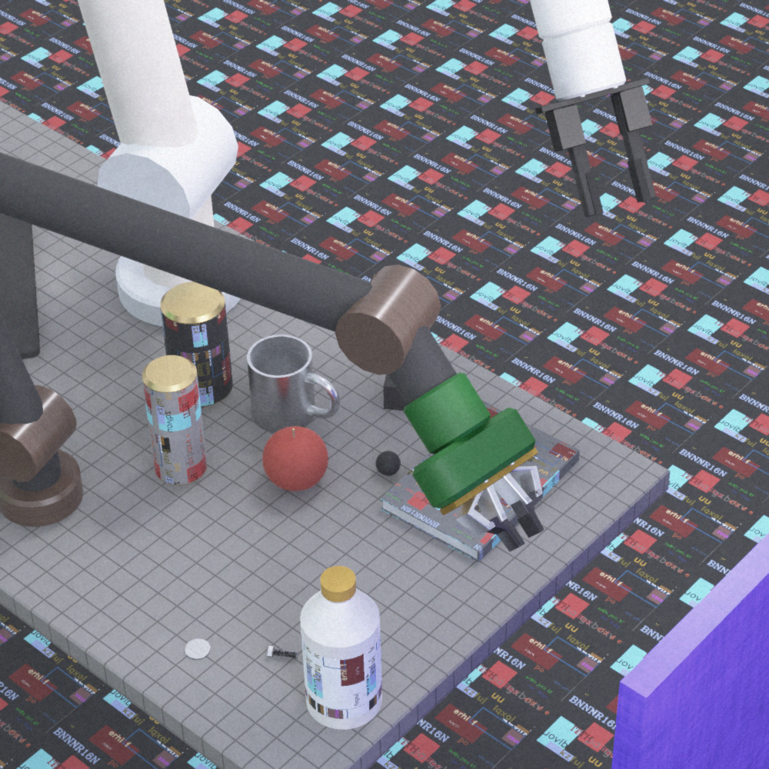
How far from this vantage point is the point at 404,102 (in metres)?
3.568

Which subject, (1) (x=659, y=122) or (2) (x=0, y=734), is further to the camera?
(1) (x=659, y=122)

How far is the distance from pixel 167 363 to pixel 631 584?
1.006 meters

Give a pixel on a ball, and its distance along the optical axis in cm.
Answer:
(387, 463), 195.1 cm

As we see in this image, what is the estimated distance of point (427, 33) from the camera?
3741mm

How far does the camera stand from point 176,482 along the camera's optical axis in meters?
1.955

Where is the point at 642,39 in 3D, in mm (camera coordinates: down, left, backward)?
(-654, -489, -3710)

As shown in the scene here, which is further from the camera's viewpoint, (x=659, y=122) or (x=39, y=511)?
(x=659, y=122)

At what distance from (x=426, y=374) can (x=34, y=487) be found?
479 millimetres

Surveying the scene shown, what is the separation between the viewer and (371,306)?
1621 mm

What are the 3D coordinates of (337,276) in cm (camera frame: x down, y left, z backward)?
(-9.1, 4.0, -164.9)

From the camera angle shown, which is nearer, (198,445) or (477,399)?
(477,399)

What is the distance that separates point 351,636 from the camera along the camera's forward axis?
1.658 m

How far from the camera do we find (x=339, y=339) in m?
1.648

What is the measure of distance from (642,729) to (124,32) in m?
0.996

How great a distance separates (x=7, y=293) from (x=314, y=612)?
691 mm

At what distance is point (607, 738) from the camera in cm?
249.3

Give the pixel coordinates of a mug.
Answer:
[285,384]

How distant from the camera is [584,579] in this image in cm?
269.5
